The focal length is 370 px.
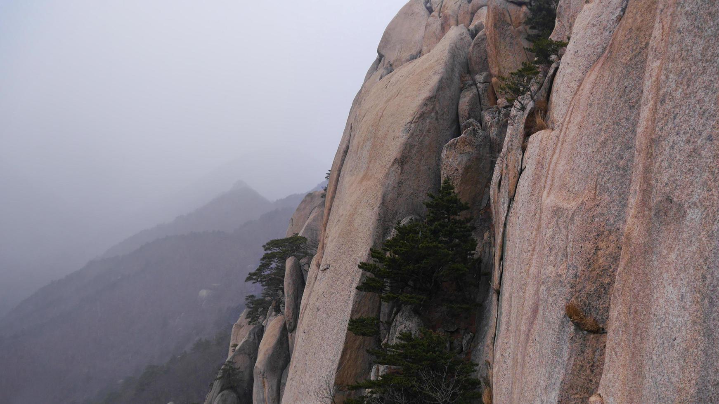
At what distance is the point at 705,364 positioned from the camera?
3.91 m

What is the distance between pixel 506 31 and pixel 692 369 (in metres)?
17.8

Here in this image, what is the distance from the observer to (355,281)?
1460 centimetres

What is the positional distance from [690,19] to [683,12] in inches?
8.8

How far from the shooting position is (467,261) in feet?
41.4

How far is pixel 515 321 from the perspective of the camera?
337 inches

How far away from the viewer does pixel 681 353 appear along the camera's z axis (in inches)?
165

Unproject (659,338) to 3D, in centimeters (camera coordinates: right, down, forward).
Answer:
(364, 166, 448)

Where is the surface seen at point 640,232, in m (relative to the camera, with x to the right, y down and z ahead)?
(3.87, 0.42, 5.09)

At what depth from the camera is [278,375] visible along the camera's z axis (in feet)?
71.8

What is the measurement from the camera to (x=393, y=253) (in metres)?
12.6

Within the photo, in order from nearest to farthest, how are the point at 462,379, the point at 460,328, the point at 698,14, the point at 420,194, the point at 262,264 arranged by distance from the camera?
the point at 698,14 < the point at 462,379 < the point at 460,328 < the point at 420,194 < the point at 262,264

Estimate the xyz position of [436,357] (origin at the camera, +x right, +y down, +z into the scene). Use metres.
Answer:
(2.19, 4.42, 10.48)

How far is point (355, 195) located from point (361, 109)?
317 inches

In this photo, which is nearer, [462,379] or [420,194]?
[462,379]

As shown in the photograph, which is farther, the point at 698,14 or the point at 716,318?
the point at 698,14

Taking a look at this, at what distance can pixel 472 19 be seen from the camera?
24219 millimetres

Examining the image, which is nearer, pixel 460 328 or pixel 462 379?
pixel 462 379

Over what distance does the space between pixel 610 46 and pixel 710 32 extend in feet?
10.2

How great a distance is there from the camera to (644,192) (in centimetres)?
514

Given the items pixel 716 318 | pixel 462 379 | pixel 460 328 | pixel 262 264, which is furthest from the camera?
pixel 262 264

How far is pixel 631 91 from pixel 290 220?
1417 inches

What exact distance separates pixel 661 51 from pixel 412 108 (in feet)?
40.1
